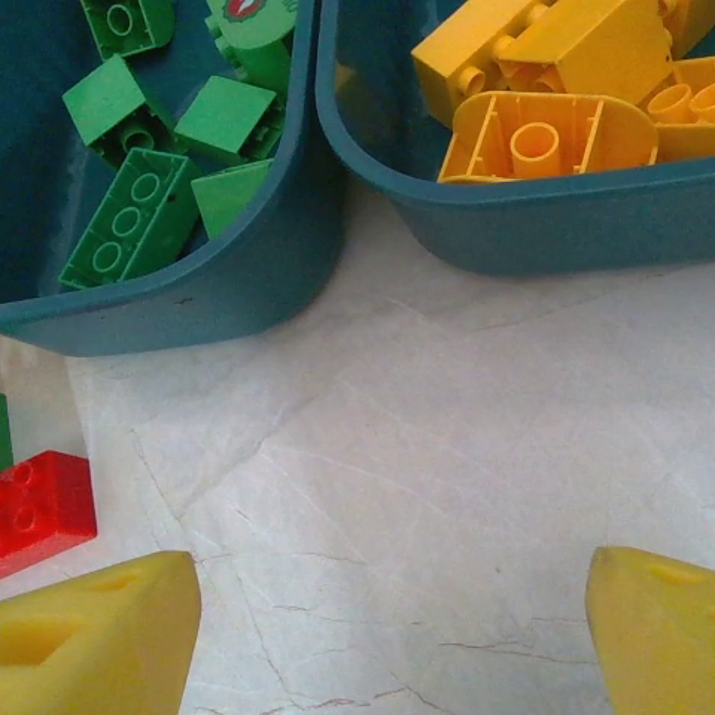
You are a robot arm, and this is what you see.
(1) If the gripper stays where it is, which is closer to its fingertips, the green lego at [139, 230] or the teal container at [705, 209]?
a: the teal container b: the green lego
Solution: a
(2) From the green brick at [231, 122], is the gripper toward the left or right edge of the image?
a: left b: right
Solution: b
(3) Which direction on screen, down or up, brings the green brick at [231, 122] to the green lego at [139, 230]?
a: down b: up
Solution: a
(4) Depth from the camera, the green brick at [231, 122] as reference: is the teal container at [705, 209] closer or farther?
a: farther b: closer
Solution: b
